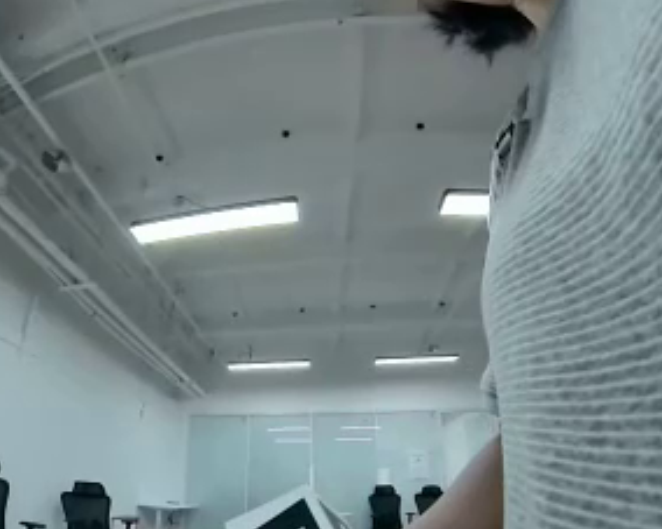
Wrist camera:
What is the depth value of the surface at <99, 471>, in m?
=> 2.60 meters.
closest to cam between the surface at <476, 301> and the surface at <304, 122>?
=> The surface at <304, 122>.
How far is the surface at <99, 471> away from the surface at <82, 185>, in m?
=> 2.83 meters.
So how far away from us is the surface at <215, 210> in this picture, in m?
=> 2.60 meters.
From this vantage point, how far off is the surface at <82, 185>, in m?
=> 2.49 meters.
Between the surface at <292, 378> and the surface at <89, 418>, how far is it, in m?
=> 2.82 meters.
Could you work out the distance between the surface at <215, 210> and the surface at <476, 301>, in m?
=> 3.42 meters.
